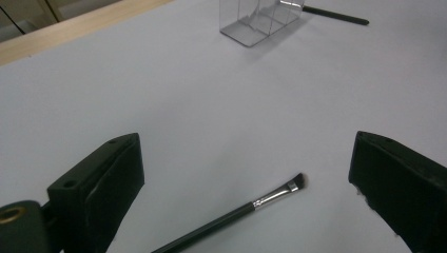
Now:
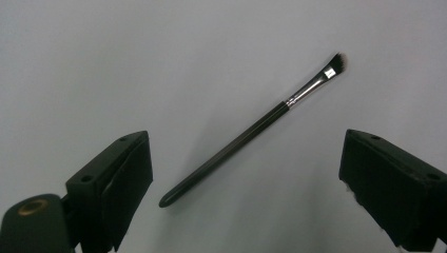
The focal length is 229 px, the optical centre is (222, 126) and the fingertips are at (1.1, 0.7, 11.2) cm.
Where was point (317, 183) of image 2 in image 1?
out of view
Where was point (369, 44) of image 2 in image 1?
[326, 171]
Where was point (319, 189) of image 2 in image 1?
out of view
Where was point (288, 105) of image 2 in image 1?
[254, 206]
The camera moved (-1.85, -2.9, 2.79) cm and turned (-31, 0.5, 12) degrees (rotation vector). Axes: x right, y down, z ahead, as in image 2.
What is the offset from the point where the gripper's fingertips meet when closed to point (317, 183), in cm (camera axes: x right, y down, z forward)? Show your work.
In image 1: out of view, so can't triangulate
Depth ≈ 14.8 cm
Right of the camera = (x - centre x) × depth / focal length = (317 - 222) × 14.8 / 229 = 6.1 cm
Down from the camera = (y - centre y) × depth / focal length = (183 - 126) × 14.8 / 229 = 3.7 cm
Offset = (right, down, depth) - fingertips = (6.1, 3.7, 14.8) - (1.1, 0.7, 11.2) = (5.0, 3.0, 3.6) cm
Between the fingers? no
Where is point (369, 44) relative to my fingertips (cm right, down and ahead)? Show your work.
In image 1: (326, 171)
Lens distortion: small
Corrected for the turn = (326, 171) rotated by (31, -0.5, -12) degrees = (325, 19)
Shift in x = 325 - 369 = -44 px
Pixels from centre = 325 - 222 = 103 px
Depth = (focal length × move right - pixels from centre × move ahead) / shift = (229 × (-1.85) - 103 × 2.79) / (-44) = (-423.65 - 287.37) / (-44) = -711.02 / (-44) = 16.2 cm
Right of the camera = (x - centre x) × depth / focal length = (369 - 222) × 16.2 / 229 = 10.4 cm
Down from the camera = (y - centre y) × depth / focal length = (44 - 126) × 16.2 / 229 = -5.8 cm
Offset = (right, down, depth) - fingertips = (10.4, -5.8, 16.2) - (1.1, 0.7, 11.2) = (9.3, -6.5, 5.0) cm
Between the fingers? no
